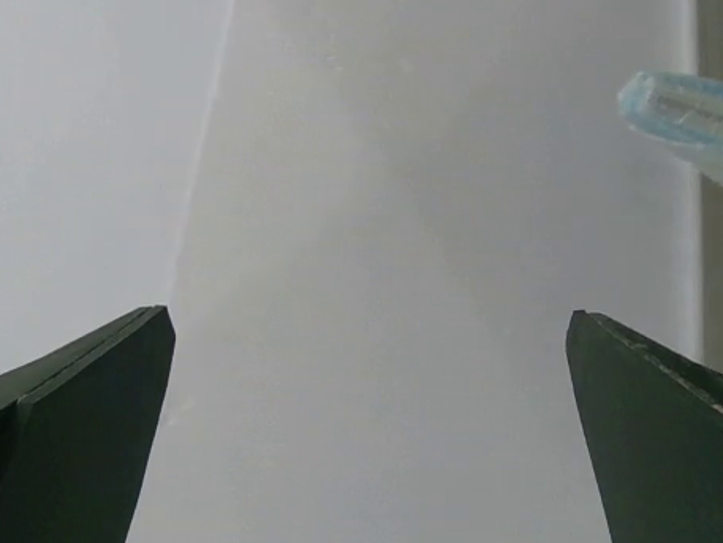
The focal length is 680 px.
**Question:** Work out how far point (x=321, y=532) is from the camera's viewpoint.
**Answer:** Depth: 63.9 cm.

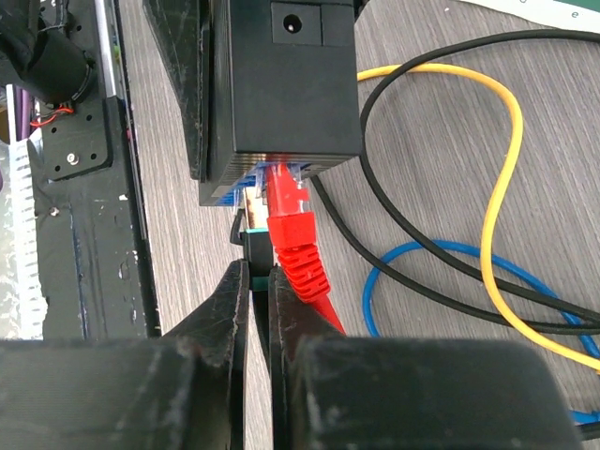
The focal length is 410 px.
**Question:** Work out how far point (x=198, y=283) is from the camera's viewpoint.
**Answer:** Depth: 33.4 cm.

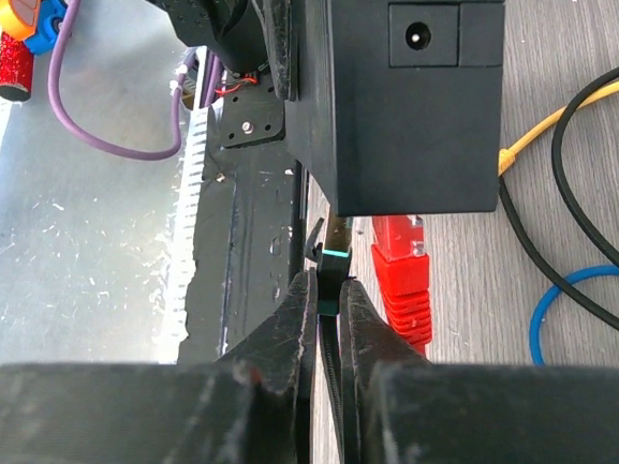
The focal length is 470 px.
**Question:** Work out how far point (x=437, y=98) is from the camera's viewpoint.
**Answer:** Depth: 7.2 cm.

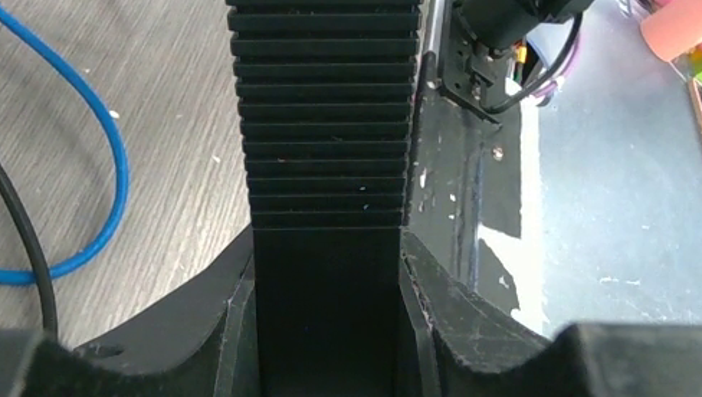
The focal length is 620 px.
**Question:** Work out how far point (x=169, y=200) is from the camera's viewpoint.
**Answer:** Depth: 33.5 cm.

